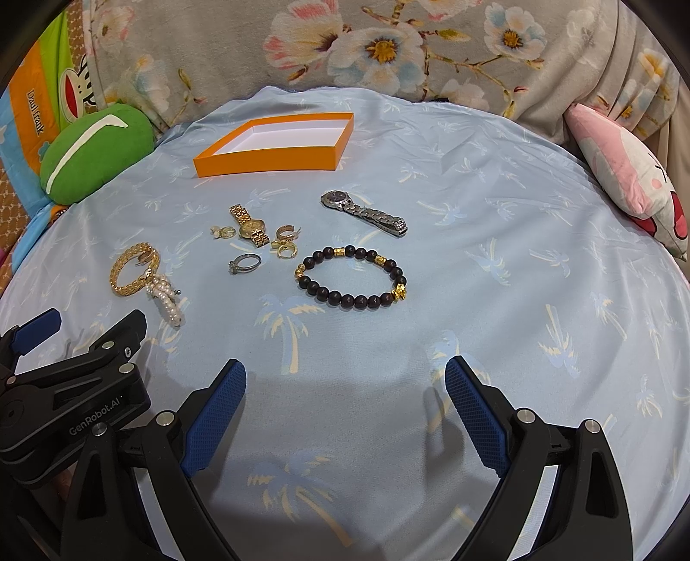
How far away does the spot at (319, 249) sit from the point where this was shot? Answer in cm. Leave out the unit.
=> 20.1
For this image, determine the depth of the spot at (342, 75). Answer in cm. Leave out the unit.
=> 46.5
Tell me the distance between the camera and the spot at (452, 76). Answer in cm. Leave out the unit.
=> 43.6
